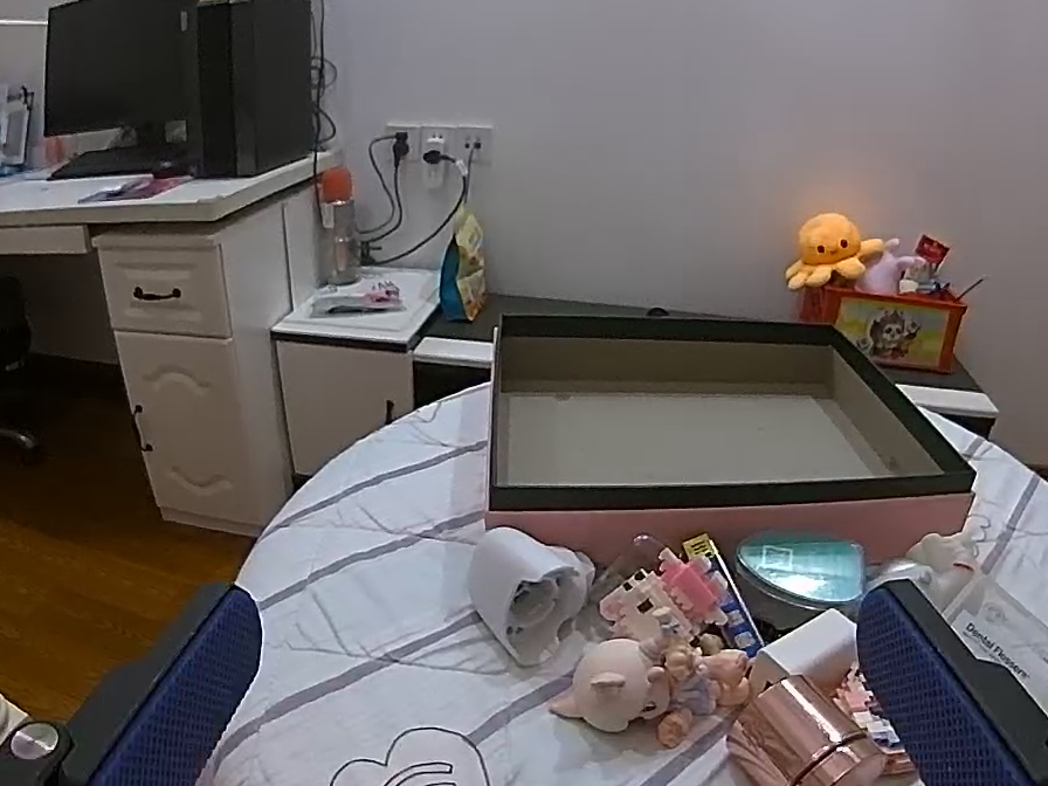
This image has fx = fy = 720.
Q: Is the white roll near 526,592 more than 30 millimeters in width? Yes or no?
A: yes
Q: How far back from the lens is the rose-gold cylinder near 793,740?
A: roughly 237 millimeters
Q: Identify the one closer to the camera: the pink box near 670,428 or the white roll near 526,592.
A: the white roll
